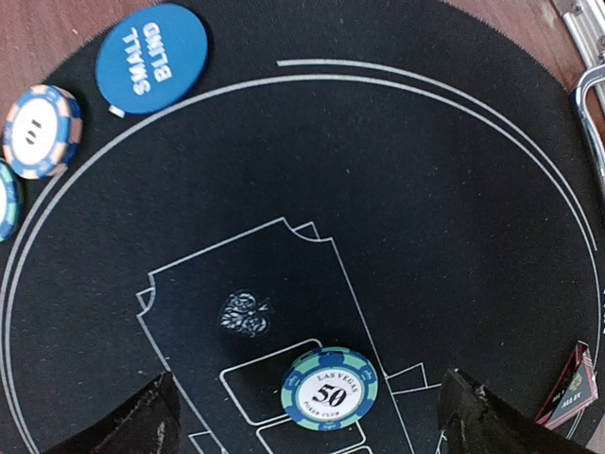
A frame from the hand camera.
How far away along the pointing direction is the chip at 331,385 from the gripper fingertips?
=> Around 0.019 meters.
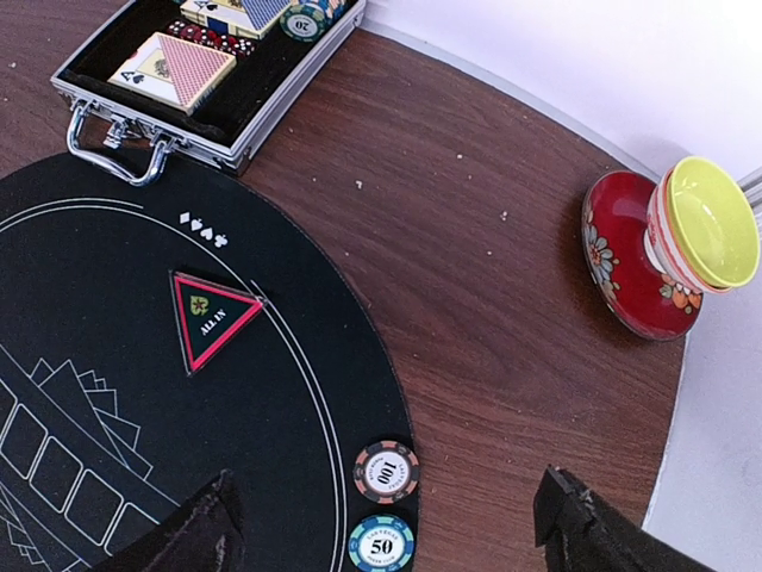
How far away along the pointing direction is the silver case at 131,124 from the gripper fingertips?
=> Around 0.202 meters.
